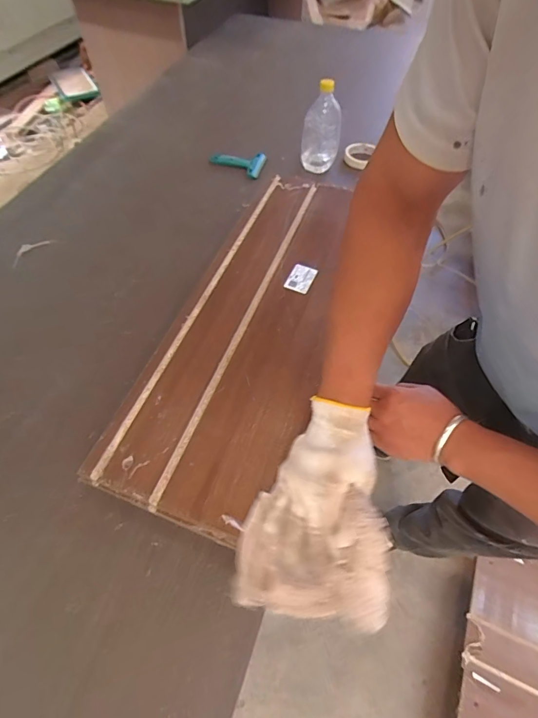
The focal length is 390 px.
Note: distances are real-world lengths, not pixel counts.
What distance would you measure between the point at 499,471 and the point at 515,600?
802mm

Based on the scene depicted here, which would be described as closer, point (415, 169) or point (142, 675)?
point (415, 169)

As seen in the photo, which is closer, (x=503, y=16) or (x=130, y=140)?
(x=503, y=16)

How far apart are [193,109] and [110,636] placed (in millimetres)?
1222

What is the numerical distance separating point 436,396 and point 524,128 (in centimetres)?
28.5

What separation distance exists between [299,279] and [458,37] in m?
0.419

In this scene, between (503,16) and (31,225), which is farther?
(31,225)

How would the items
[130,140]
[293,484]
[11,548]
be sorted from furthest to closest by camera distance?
[130,140] > [11,548] > [293,484]

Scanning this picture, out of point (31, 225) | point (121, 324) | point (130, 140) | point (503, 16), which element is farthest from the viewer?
point (130, 140)

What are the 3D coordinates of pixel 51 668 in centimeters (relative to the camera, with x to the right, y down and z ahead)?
(-24.9, 35.5, 44.4)

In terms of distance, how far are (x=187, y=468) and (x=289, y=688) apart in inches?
32.42

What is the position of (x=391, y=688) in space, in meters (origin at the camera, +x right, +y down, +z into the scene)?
(0.295, 0.796, 0.938)

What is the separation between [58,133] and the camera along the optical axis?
203.9cm

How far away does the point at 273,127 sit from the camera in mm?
1312

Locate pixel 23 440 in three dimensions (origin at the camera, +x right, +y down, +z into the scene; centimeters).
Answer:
(-37.6, 12.4, 59.5)

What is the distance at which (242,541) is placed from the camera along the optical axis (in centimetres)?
43.8

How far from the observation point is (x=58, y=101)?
2.164 m

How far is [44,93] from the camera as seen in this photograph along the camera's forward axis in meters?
2.166

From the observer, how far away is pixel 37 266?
810mm

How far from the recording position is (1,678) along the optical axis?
0.438 metres

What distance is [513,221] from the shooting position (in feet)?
0.919

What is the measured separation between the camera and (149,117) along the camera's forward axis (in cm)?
103.8

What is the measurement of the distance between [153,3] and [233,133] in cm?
54.5
